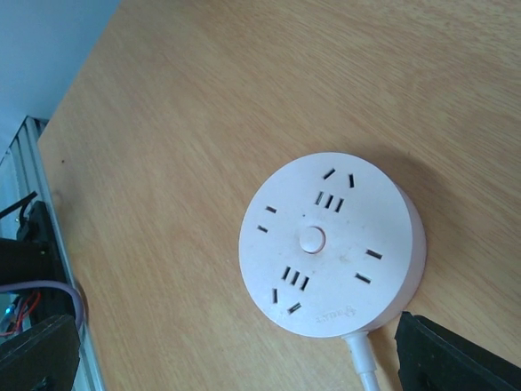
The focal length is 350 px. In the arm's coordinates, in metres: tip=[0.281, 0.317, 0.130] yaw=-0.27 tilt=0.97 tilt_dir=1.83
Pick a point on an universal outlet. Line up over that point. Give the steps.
Universal outlet: at (332, 244)
Spot straight below the gripper: (351, 334)
Gap right in the picture ≈ -0.006 m
Gap up in the picture ≈ 0.044 m
Picture right, in the arm's axes = (cos(yaw), sin(yaw)) = (cos(-0.27), sin(-0.27)) = (0.964, -0.267)
Picture up, in the arm's axes = (-sin(yaw), cos(yaw)) = (0.267, 0.964)
Move = gap right × picture right + gap up × picture up = -0.006 × (0.964, -0.267) + 0.044 × (0.267, 0.964) = (0.006, 0.044) m
Target = tip + move = (0.281, 0.317) + (0.006, 0.044) = (0.287, 0.361) m
Distance to move = √(0.006² + 0.044²) = 0.044 m
Lined up before moving (within 0.02 m)? 0.044 ≥ 0.02, so no
